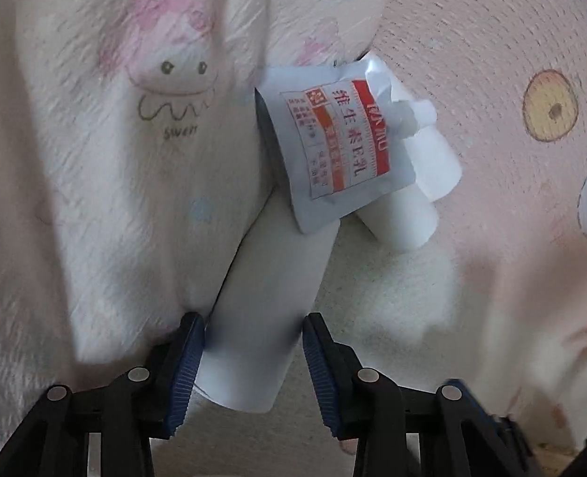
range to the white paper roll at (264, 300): 11.6cm
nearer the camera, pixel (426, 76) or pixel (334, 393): pixel (334, 393)
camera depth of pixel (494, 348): 27.0cm
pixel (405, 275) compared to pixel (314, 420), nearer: pixel (314, 420)
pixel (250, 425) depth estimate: 14.2cm
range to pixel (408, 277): 20.6cm
